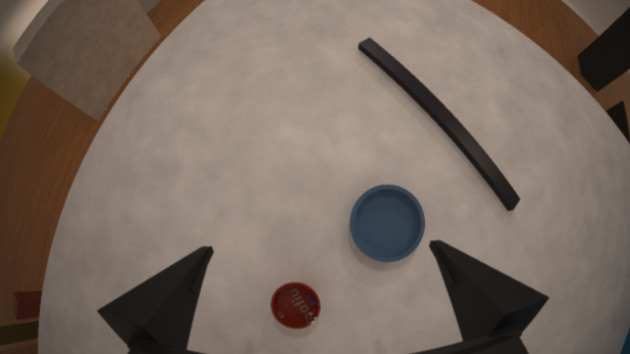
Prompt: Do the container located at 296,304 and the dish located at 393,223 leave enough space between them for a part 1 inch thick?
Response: Yes.

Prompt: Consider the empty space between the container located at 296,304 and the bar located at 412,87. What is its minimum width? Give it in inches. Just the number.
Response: 8

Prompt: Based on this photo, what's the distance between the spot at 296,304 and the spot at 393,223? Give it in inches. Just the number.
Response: 5

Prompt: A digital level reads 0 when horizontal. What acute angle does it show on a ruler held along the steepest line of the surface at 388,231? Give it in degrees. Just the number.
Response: 0

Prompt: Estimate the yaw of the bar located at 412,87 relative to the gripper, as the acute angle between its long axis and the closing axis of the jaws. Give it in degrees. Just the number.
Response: 52

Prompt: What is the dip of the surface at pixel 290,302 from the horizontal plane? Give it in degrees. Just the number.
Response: 0

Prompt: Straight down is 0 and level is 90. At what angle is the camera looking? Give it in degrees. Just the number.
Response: 14

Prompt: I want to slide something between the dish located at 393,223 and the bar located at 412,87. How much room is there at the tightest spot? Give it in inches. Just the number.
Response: 3

